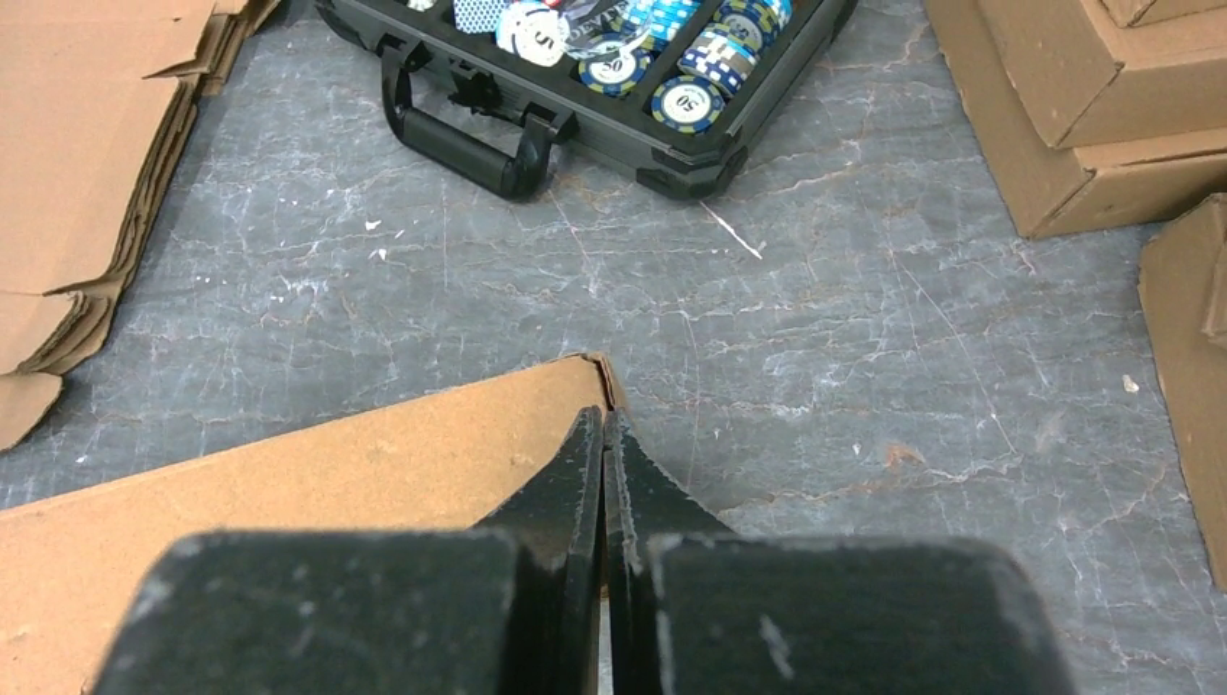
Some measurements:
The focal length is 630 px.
If a grasp were aimed at the exact centre of this view, on which side of the cardboard at x=1101, y=187 would the gripper close, left or right? -> left
Rotate the picture 90 degrees clockwise: which edge, top or bottom, is the cardboard at x=1101, y=187 now closer to? -> bottom
